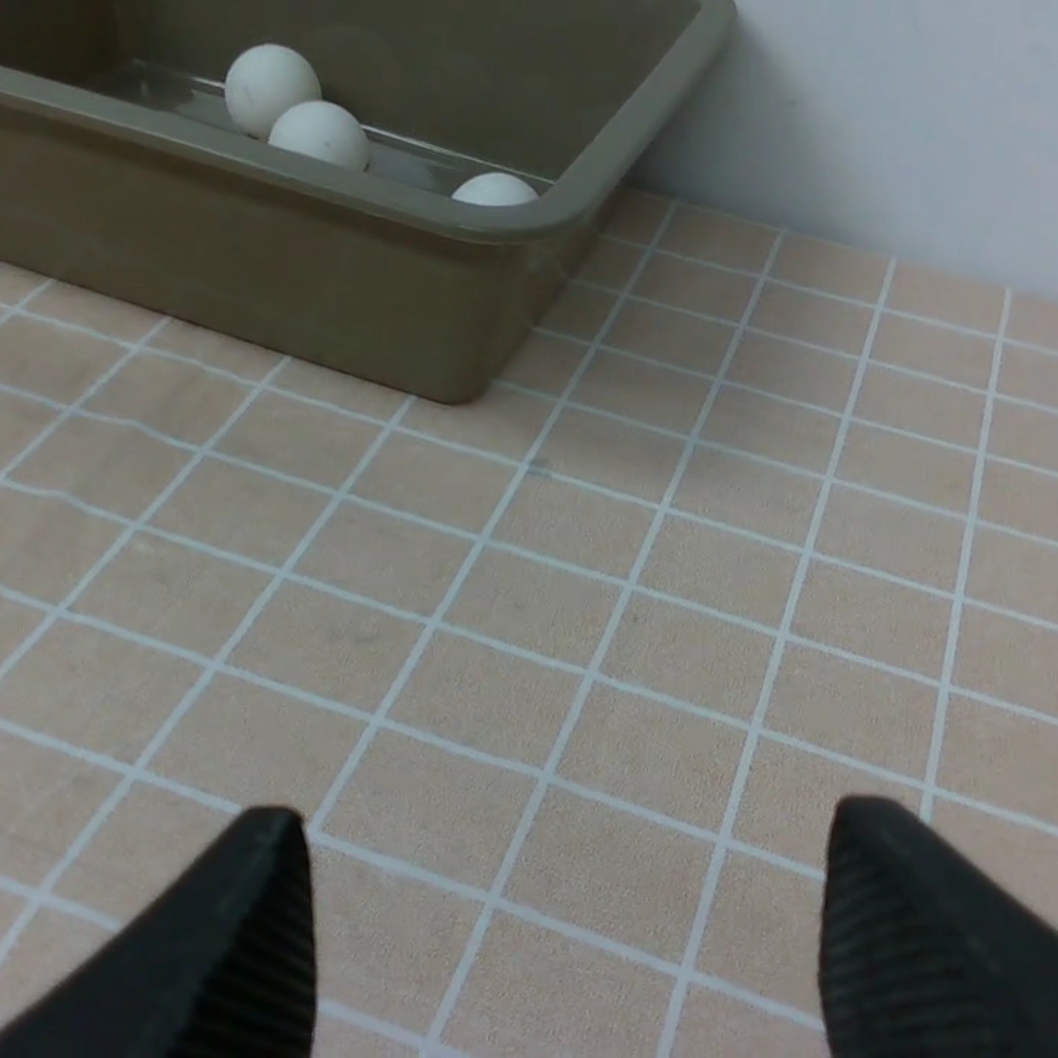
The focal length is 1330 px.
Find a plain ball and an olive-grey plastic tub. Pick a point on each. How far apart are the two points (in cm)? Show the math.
Plain ball: at (268, 78), depth ≈ 55.0 cm
Olive-grey plastic tub: at (25, 112), depth ≈ 41.6 cm
Difference in the image plane ≈ 7.6 cm
Depth difference = 55.0 - 41.6 = 13.4 cm
Straight-line distance = sqrt(difference in the image plane^2 + depth difference^2) = sqrt(7.6^2 + 13.4^2) = 15.4 cm
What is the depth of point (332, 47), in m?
0.582
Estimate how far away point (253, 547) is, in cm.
39.9
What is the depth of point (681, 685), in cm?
37.7
